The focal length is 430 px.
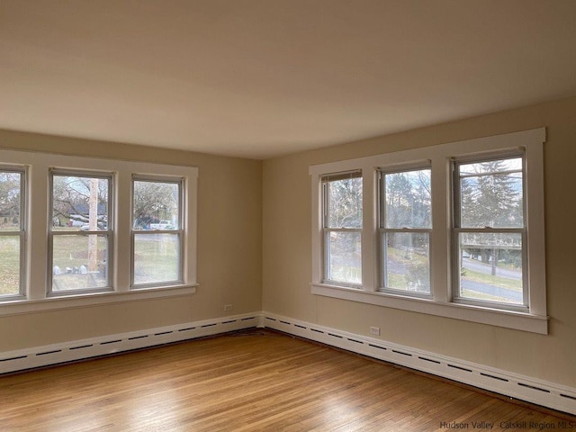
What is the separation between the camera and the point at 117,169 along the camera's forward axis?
16.6ft

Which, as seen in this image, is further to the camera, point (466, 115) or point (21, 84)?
point (466, 115)

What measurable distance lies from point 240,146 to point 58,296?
105 inches

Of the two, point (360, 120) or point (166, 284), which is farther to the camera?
point (166, 284)

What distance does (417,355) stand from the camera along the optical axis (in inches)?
173

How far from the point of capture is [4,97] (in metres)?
3.32

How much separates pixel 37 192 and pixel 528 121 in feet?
15.8

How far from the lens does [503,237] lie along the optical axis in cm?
383

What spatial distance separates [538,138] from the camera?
11.6 ft

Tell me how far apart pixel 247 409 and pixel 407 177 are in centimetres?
281

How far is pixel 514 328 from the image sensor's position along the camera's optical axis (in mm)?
3680

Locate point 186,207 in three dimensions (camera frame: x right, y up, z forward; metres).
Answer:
(-1.33, 0.11, 5.63)

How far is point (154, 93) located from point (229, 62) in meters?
0.87

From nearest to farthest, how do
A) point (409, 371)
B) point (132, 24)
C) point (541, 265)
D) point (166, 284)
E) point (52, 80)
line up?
point (132, 24) < point (52, 80) < point (541, 265) < point (409, 371) < point (166, 284)

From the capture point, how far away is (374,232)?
15.9 ft

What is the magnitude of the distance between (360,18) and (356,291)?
3.48m

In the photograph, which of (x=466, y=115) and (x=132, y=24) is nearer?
(x=132, y=24)

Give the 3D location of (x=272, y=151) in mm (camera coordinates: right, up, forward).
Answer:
(-210, 856, 5703)

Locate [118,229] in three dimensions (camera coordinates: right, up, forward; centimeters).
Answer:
(-200, -16, 506)

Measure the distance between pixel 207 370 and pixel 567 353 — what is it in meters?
3.26

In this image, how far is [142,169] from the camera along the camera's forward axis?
5.23 metres

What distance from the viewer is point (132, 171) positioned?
5164mm

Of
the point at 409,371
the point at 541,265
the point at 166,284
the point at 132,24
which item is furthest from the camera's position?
the point at 166,284
